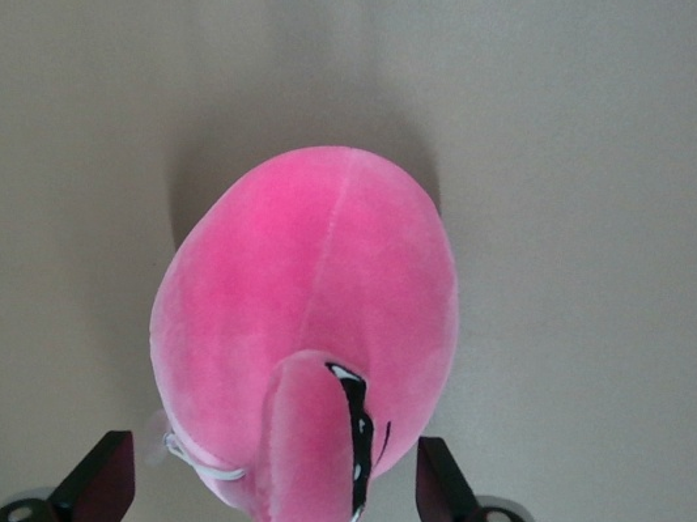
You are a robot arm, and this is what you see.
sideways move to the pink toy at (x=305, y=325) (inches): right by 0.4
